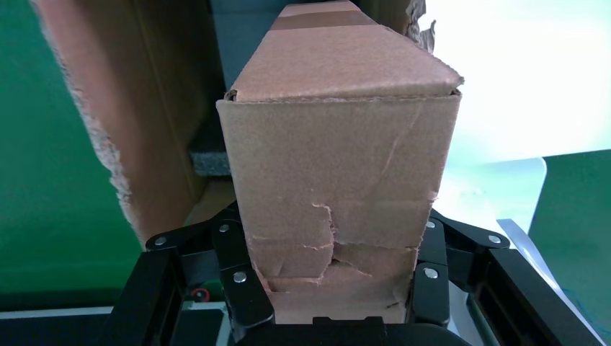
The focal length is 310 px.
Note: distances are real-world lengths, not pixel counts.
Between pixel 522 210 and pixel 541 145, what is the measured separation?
0.631 meters

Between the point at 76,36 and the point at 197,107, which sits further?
the point at 197,107

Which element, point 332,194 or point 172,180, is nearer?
point 332,194

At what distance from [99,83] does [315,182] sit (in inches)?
12.36

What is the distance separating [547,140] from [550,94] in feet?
0.261

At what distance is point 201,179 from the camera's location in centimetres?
53.9

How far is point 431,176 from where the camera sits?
0.080 metres

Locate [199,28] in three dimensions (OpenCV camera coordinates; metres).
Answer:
(-0.189, -0.262, 0.549)

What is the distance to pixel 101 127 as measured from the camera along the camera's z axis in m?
0.303

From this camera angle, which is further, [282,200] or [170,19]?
[170,19]

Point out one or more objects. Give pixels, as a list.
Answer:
- box (339, 166)

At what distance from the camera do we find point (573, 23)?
41.1cm

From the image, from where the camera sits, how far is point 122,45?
341 mm

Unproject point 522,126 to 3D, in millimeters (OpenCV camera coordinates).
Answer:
(337, -79, 486)

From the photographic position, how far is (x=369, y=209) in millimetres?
86

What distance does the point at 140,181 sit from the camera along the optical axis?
365 mm

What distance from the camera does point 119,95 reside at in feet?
1.094

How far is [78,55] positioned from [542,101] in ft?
1.927
